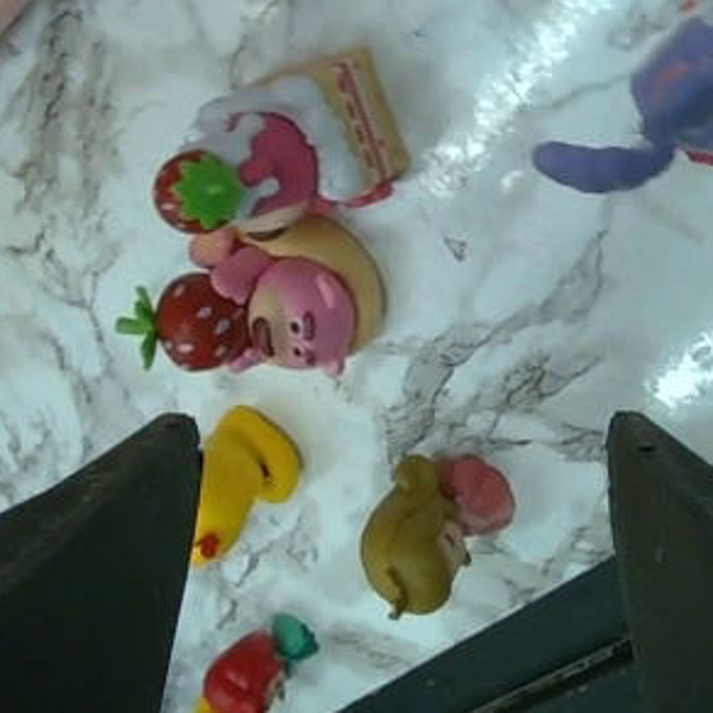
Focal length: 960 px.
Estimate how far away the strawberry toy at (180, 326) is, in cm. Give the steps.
Real span ≈ 3.3 cm
Edges: (140, 340), (243, 307)
Span in pixels = √((243 − 140)² + (340 − 307)²) = 108 px
Distance = focal length × real span ÷ span in pixels = 960 × 3.3 ÷ 108 = 29.3 cm
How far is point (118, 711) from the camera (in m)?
0.11
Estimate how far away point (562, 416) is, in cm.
30.3
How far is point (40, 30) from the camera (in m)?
0.33
